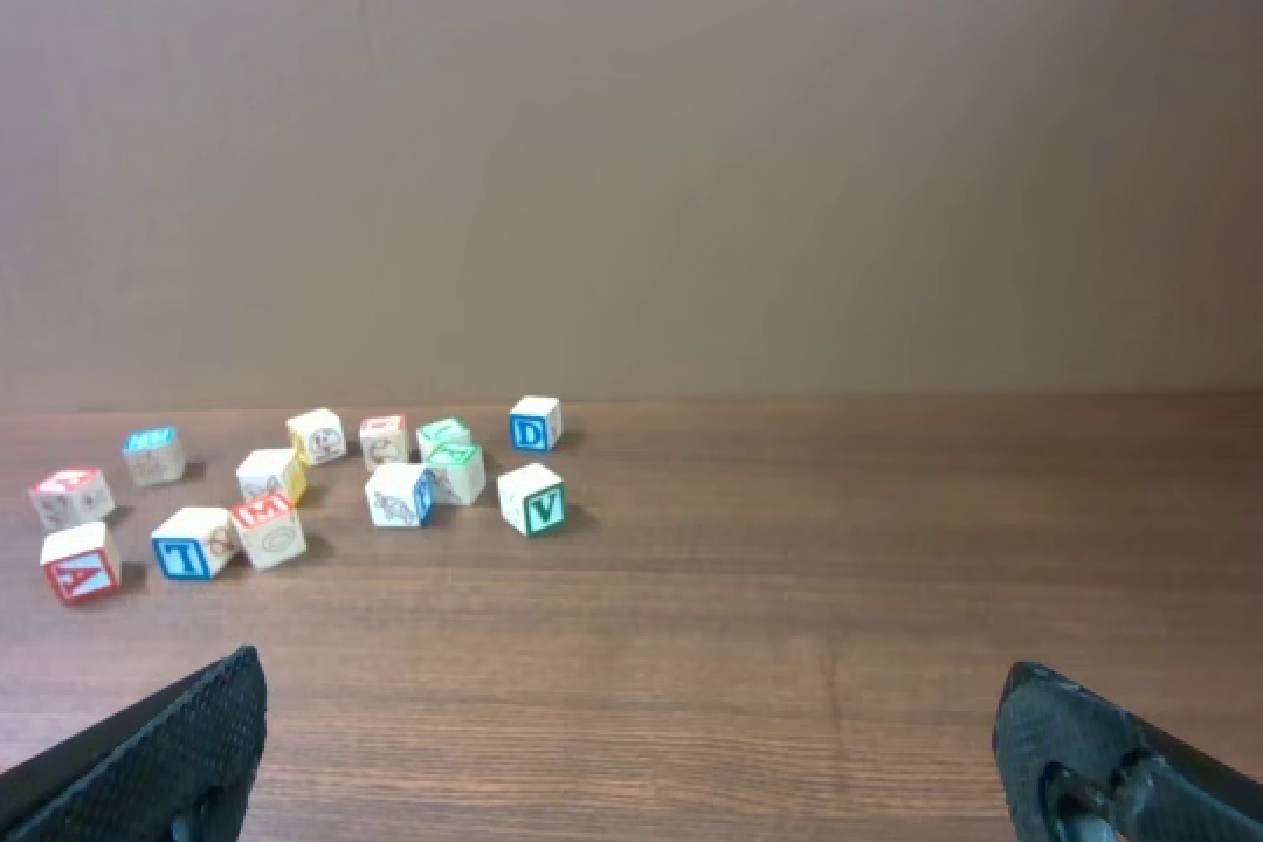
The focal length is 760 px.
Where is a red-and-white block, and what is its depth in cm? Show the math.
Pixel: (80, 553)
Edge pixels: (71, 530), (91, 597)
Size in the image = √((91 − 71)² + (597 − 530)²) = 70 px
Actual size ≈ 4.0 cm
Depth = focal length × actual size ÷ size in the image = 760 × 4.0 ÷ 70 = 43.4 cm
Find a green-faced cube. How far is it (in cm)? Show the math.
Pixel: (532, 489)
Edge pixels: (501, 510), (565, 488)
Size in the image = √((565 − 501)² + (510 − 488)²) = 68 px
Actual size ≈ 4.2 cm
Depth = focal length × actual size ÷ size in the image = 760 × 4.2 ÷ 68 = 46.9 cm
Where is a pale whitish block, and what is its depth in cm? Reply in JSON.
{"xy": [68, 494], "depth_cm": 47.9}
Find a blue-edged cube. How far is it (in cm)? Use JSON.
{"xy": [536, 429], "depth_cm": 54.9}
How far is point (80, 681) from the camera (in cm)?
36.3
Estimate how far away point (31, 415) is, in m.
0.668
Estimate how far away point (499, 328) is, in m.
0.616
